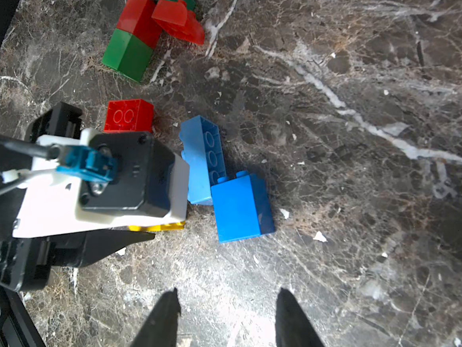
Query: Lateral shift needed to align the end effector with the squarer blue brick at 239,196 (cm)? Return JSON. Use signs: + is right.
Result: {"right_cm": 1}
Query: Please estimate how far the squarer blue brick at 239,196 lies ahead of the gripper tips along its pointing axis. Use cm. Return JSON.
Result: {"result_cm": 9}
